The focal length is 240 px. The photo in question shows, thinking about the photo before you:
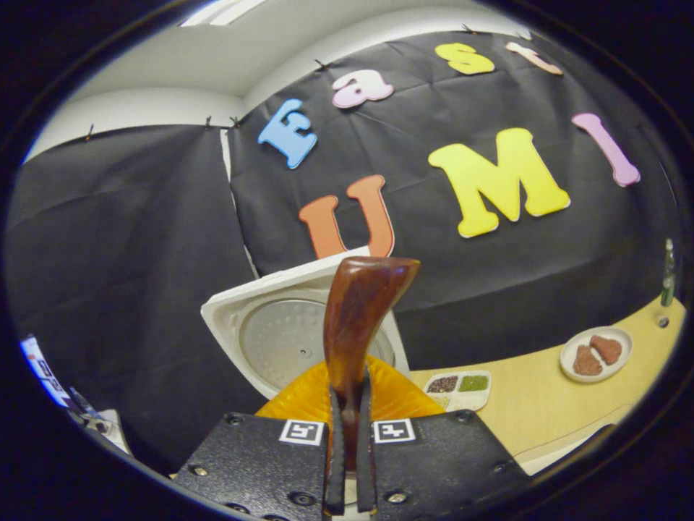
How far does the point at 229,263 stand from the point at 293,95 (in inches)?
33.94

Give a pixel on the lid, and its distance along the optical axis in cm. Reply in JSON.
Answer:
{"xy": [286, 336], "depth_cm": 23.8}

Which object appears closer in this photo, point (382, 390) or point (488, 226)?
point (382, 390)

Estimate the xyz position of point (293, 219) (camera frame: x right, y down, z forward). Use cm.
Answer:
(-19.3, -16.7, 81.1)

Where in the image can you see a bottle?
[667,282]

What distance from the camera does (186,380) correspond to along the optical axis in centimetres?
54.6

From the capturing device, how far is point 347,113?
0.697m

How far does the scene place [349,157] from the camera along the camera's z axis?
28.27 inches

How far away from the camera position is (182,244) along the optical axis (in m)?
0.672

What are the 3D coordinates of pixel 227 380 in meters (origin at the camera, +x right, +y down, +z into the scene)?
(-0.429, 0.483, 0.646)

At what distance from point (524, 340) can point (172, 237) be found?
47.56 inches

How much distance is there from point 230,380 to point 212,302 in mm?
663

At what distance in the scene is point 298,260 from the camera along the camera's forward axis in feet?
2.667

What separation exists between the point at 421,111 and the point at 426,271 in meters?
0.603

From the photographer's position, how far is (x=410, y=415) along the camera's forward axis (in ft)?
0.227

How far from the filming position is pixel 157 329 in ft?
1.766

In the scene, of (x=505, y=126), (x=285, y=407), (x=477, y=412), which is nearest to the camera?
(x=285, y=407)

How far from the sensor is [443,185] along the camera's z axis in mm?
613

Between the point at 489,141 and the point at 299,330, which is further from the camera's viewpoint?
the point at 489,141
